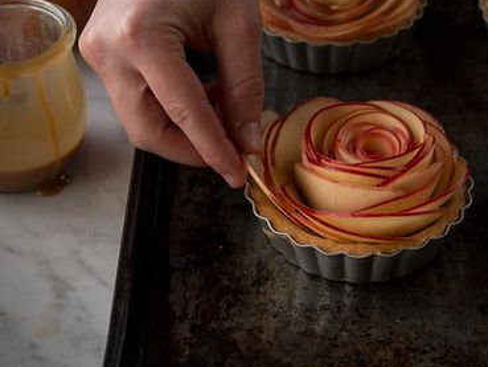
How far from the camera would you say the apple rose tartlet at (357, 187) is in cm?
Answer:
around 85.9 cm
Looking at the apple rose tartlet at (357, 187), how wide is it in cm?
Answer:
around 10.5 cm
